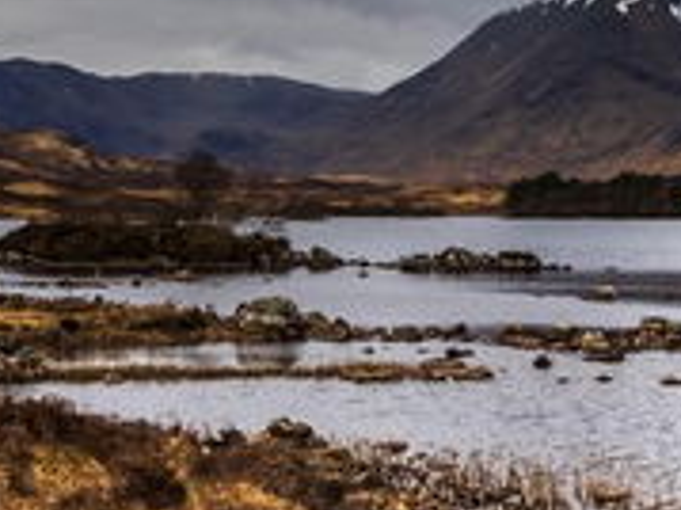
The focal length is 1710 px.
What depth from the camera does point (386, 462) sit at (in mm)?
41434

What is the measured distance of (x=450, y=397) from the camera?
5726 centimetres

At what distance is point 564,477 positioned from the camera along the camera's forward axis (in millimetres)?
39962

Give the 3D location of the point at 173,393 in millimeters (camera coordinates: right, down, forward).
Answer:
(-5611, 4740, 58421)

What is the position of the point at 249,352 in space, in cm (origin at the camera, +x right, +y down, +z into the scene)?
(-385, 420, 7382)

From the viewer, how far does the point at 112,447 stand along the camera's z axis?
31.6 metres

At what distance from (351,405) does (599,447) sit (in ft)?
38.1

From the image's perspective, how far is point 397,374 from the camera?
63544mm

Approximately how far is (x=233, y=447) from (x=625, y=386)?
26003mm

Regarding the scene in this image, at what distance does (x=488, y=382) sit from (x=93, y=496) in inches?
1355

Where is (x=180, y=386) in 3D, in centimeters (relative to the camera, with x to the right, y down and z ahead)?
(-558, 467, 6087)

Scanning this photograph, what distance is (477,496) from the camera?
3695cm

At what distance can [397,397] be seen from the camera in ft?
188

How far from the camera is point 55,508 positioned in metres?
28.5

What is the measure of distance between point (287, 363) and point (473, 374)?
28.6ft

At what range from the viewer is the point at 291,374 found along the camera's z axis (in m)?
64.3
